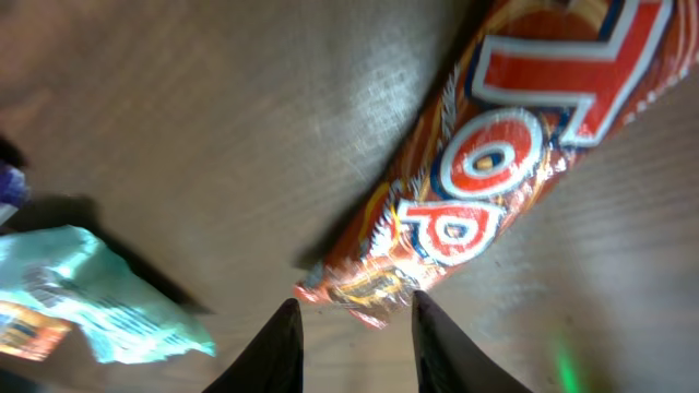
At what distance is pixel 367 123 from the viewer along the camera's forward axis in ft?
0.36

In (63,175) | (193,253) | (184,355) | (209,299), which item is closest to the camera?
(63,175)

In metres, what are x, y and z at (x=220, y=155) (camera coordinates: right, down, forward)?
(-0.046, -0.014, 0.129)

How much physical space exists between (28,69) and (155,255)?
0.342 feet

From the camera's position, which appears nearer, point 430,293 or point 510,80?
point 510,80

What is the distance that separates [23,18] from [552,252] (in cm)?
19.4

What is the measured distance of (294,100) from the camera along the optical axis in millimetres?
109

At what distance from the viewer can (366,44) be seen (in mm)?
93

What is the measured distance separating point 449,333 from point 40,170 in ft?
0.58

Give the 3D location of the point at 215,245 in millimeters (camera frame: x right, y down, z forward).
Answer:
(-63, 24, 172)

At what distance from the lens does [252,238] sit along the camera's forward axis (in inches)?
6.43

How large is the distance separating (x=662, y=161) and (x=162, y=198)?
0.18 m

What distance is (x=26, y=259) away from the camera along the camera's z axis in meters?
0.16

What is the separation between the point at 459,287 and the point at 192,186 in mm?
127

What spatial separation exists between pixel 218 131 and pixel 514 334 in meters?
0.18

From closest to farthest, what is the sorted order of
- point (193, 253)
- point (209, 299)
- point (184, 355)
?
point (193, 253) < point (209, 299) < point (184, 355)

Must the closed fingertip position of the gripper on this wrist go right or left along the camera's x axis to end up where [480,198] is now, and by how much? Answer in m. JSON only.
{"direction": "right", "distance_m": 0.036}

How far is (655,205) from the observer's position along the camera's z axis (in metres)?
0.12

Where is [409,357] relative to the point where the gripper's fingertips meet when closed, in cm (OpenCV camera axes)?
(4.1, 7.1, 13.6)

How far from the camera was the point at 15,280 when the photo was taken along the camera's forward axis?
0.16 metres

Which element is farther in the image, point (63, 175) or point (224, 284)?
point (224, 284)

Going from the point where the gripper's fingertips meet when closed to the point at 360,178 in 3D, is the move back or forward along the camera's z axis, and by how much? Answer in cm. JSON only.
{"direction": "forward", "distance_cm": 3.2}

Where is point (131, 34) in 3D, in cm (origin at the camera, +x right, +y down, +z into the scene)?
(-6.2, -4.6, 10.1)

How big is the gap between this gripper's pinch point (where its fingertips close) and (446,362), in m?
0.04

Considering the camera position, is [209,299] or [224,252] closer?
[224,252]

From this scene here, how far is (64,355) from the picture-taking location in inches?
14.08

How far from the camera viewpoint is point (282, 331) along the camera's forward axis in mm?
75
